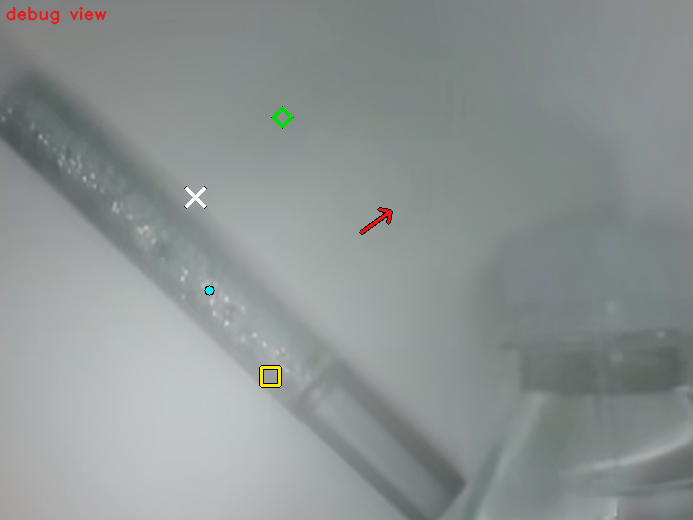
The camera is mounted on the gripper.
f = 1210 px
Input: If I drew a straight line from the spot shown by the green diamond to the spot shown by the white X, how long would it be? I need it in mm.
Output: 23mm
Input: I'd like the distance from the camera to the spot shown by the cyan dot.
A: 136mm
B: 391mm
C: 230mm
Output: C
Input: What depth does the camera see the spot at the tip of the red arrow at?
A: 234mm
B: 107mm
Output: A
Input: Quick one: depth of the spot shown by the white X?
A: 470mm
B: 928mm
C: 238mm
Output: C
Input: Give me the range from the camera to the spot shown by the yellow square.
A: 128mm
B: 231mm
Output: B
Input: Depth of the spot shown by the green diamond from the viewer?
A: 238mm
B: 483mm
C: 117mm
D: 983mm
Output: A
